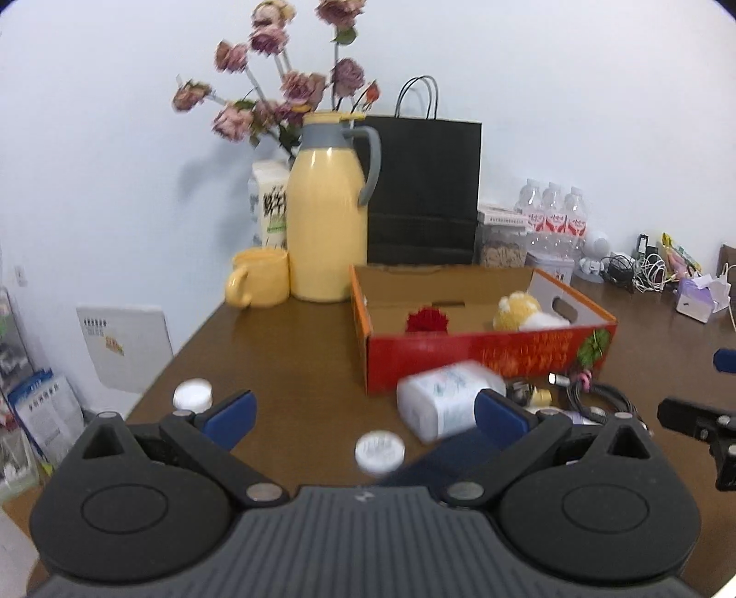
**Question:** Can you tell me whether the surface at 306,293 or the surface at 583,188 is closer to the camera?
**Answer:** The surface at 306,293

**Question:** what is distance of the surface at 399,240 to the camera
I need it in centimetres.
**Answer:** 68.3 cm

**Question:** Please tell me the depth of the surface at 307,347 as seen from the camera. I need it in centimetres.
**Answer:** 43.9 cm

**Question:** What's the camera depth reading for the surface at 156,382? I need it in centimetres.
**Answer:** 35.0 cm

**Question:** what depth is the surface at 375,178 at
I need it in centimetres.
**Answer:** 50.2 cm

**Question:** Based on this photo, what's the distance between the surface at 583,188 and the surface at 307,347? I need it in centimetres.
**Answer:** 77.8 cm

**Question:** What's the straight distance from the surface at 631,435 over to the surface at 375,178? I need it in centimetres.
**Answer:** 49.3 cm

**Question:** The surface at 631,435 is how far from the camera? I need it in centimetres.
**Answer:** 7.2 cm

